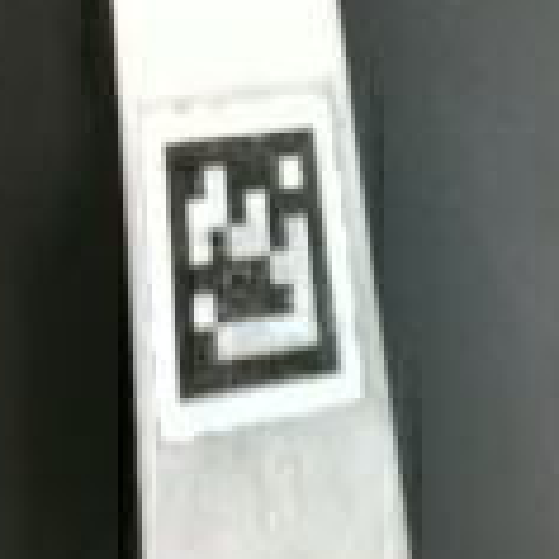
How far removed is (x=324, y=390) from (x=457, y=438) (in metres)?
0.042

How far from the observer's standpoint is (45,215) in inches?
4.91

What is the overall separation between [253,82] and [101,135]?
4.1 cm

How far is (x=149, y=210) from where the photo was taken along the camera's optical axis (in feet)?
0.305

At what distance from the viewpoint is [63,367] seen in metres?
0.118

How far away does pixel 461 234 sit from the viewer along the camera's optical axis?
133 millimetres

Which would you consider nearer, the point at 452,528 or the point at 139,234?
the point at 139,234

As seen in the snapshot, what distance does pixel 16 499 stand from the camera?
4.43 inches

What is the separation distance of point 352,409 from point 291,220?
0.016 metres

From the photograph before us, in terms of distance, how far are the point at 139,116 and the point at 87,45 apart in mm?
43

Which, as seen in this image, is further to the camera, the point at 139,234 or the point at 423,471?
the point at 423,471

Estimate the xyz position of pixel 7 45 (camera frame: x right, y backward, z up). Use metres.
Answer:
(-0.047, -0.132, 0.023)

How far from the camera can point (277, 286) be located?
9.2 cm

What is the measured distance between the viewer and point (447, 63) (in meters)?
0.142

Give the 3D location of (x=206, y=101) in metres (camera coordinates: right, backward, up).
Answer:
(-0.009, -0.098, 0.013)

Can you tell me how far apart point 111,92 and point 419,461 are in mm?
64

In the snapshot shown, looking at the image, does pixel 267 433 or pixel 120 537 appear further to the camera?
pixel 120 537

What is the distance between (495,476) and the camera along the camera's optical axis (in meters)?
0.122

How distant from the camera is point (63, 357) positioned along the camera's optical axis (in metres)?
0.119

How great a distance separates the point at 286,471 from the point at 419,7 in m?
0.077

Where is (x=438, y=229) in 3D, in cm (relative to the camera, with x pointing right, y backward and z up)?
(2.8, -13.3, 0.5)
